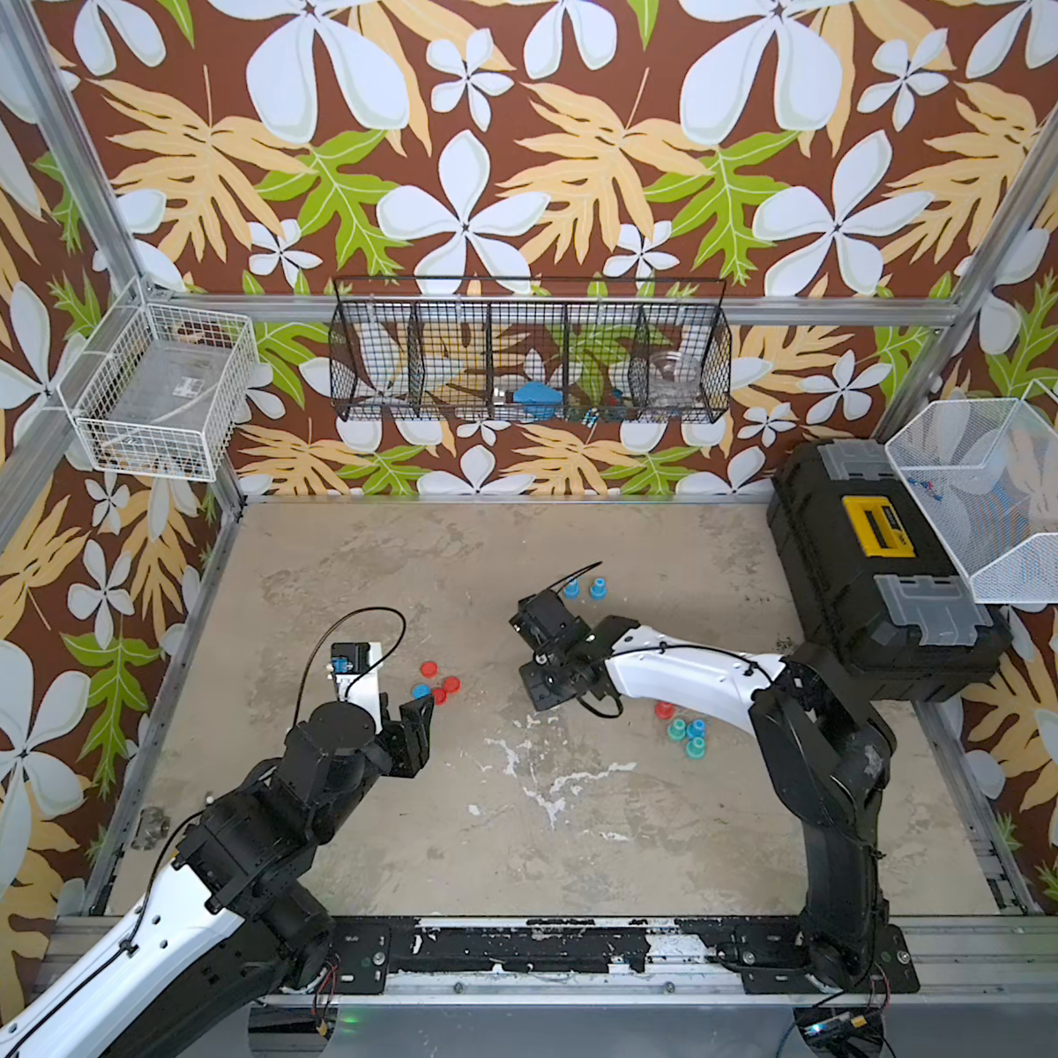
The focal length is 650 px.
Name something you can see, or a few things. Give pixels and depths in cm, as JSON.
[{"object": "white wire basket", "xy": [160, 391], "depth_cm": 87.0}, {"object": "black base rail", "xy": [751, 957], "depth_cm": 75.5}, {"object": "black wire basket", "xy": [493, 349], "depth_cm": 99.0}, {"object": "white mesh basket", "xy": [1031, 514], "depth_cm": 83.1}, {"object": "black toolbox", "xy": [881, 605], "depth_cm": 86.2}]
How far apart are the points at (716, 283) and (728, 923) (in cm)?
85.1
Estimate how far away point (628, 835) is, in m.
0.853
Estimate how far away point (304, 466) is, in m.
1.213
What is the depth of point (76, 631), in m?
0.814
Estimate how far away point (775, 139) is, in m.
0.790
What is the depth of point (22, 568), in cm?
72.5
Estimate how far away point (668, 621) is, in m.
1.075
